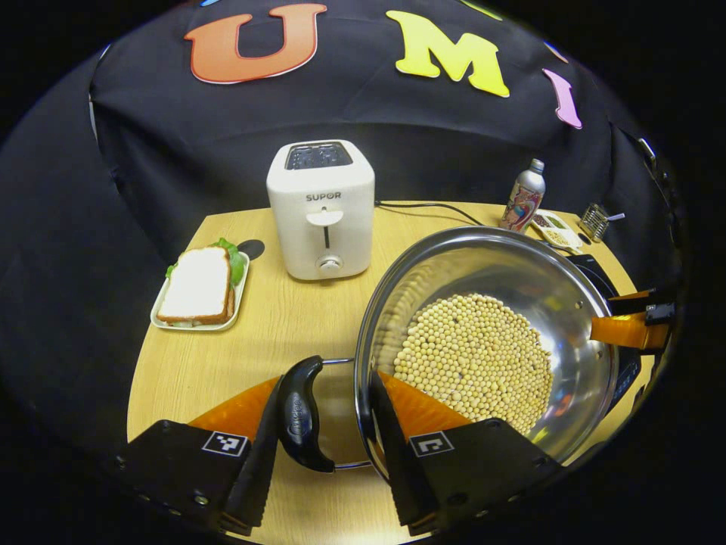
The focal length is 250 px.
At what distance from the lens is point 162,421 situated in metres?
0.051

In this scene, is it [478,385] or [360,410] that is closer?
[360,410]

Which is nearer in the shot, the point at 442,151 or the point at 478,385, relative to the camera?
the point at 478,385

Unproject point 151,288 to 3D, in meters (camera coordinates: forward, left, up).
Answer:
(0.423, 0.511, -0.042)

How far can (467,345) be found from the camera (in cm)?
19.7

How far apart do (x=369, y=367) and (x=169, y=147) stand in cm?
57.7

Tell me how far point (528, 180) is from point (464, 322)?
0.341 m

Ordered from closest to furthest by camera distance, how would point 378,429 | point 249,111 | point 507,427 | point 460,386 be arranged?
point 507,427, point 378,429, point 460,386, point 249,111

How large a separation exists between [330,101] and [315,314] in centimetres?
44.8

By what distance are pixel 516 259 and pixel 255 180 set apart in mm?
501

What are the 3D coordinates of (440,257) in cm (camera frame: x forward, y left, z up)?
(19.7, -6.6, 1.4)

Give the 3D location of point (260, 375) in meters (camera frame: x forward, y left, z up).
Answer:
(0.204, 0.099, -0.116)

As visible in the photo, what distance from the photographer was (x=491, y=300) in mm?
232

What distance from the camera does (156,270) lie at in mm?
436

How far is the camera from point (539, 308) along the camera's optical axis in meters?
0.215

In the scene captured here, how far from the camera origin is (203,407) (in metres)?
0.164

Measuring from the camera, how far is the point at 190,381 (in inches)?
7.14

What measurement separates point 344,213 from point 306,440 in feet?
0.713

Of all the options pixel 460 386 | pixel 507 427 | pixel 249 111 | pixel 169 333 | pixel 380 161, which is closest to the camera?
pixel 507 427

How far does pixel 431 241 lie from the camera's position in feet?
0.606

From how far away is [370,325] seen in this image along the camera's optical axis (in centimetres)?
13.8

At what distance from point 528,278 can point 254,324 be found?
304 mm

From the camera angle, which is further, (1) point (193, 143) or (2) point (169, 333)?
(1) point (193, 143)
